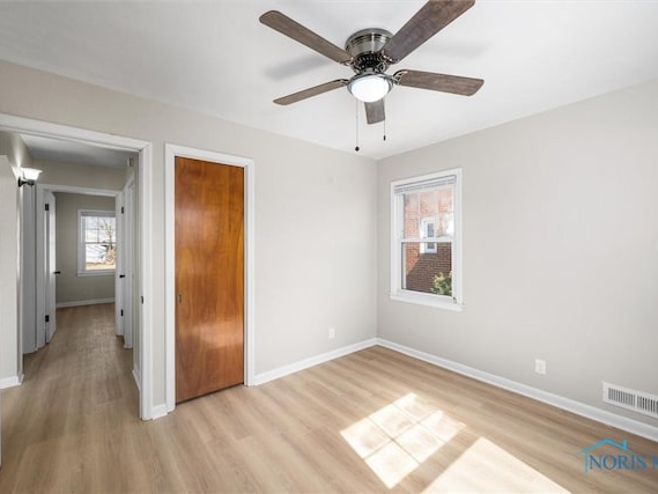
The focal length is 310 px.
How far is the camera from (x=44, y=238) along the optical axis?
13.8ft

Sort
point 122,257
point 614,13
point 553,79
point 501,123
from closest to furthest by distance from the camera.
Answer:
point 614,13 → point 553,79 → point 501,123 → point 122,257

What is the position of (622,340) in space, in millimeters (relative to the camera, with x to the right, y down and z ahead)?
(2213, 706, 2269)

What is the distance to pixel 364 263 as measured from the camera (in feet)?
13.5

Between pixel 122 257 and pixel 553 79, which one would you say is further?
pixel 122 257

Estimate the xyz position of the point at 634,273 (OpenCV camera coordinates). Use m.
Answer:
(2.25, 0.20, 2.22)

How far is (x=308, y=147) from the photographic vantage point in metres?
3.53

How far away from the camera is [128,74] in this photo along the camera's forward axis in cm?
217

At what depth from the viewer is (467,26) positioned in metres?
1.64

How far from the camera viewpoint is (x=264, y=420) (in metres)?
2.47

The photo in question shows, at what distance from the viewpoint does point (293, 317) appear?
3403 mm

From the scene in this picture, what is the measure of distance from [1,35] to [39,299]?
3.47m

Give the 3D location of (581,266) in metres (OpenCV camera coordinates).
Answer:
(2.05, 0.16, 2.46)

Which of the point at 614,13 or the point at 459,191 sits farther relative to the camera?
the point at 459,191

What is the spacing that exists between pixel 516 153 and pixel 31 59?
12.2ft

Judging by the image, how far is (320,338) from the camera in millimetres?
3659

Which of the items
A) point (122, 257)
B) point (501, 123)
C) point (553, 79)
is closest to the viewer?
point (553, 79)

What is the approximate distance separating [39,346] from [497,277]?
5.63 m

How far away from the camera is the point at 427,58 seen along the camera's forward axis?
6.36ft

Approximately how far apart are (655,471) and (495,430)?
0.87m

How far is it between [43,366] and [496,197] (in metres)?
5.21

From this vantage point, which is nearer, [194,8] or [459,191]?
[194,8]

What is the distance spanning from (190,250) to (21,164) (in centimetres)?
280
